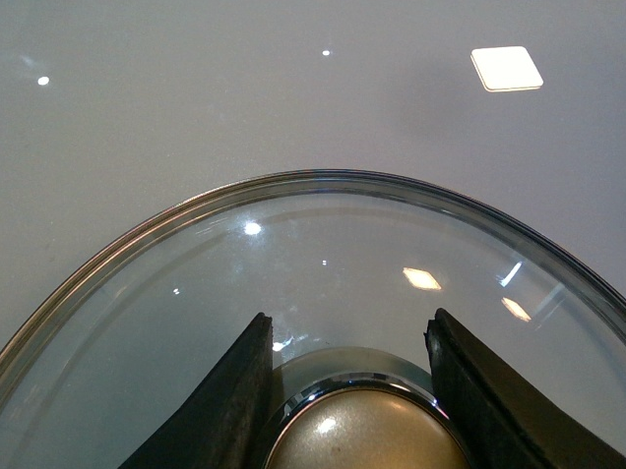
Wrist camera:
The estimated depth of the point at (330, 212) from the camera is 18.3 cm.
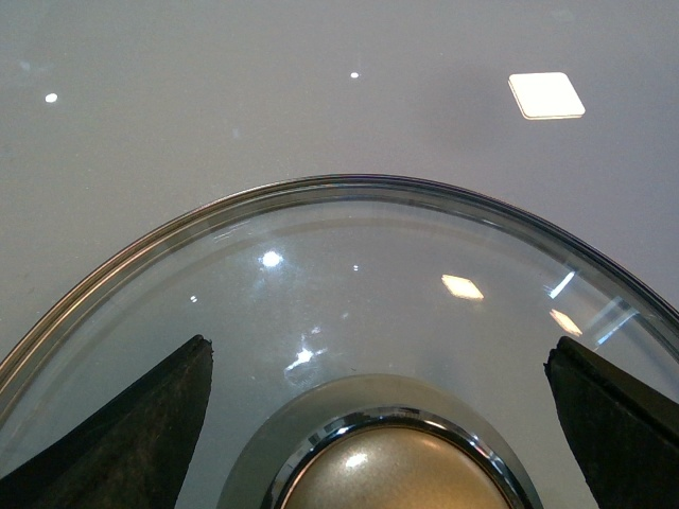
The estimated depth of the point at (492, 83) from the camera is 23.9 cm.
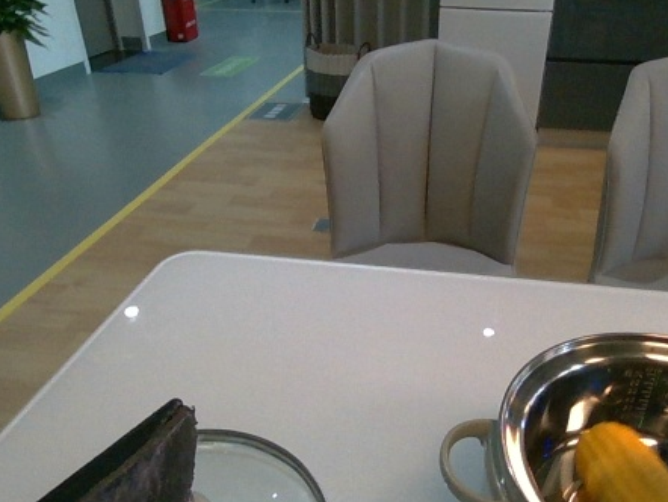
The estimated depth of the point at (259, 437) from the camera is 54.5 cm.
